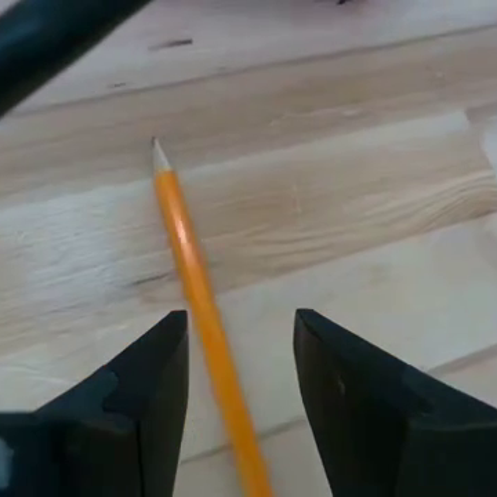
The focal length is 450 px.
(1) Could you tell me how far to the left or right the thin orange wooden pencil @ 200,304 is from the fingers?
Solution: Left: 1.2 centimeters
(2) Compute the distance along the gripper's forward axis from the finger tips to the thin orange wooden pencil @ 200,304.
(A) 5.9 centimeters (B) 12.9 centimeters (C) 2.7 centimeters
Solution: C
